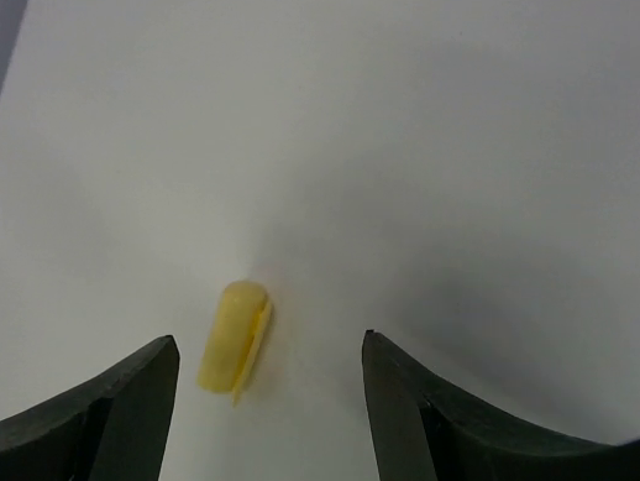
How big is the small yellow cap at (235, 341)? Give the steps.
Real size ≈ 4.2 cm
Edges: (219, 393), (254, 282)
Size in the image = √((254 - 219)² + (393 - 282)²) = 116 px
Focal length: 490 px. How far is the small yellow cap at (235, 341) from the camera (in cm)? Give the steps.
Distance from the camera = focal length × real size / size in the image = 490 × 4.2 / 116 = 17.7 cm
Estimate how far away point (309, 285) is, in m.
0.169
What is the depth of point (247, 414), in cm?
18.4
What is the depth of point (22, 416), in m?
0.088
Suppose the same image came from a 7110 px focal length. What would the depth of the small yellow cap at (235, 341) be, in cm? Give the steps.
Distance from the camera = focal length × real size / size in the image = 7110 × 4.2 / 116 = 257.4 cm
